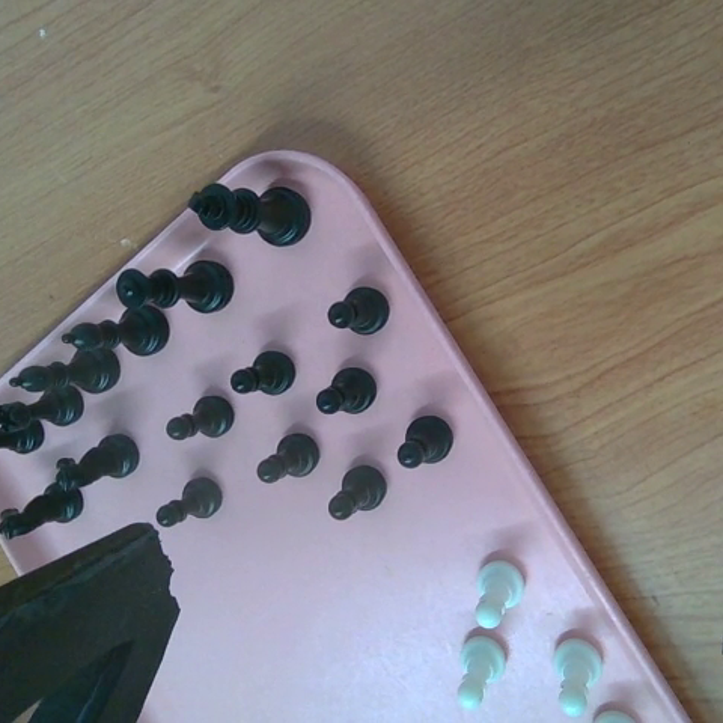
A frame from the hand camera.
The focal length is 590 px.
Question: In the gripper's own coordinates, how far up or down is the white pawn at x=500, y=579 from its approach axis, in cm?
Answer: Down 7.6 cm

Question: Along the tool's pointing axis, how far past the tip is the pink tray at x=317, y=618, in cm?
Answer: 8.6 cm

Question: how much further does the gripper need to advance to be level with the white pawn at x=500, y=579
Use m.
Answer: 0.071 m

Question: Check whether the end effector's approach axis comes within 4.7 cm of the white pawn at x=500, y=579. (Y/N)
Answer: N

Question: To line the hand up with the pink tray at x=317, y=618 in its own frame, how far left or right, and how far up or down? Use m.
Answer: Left 0.053 m and down 0.113 m

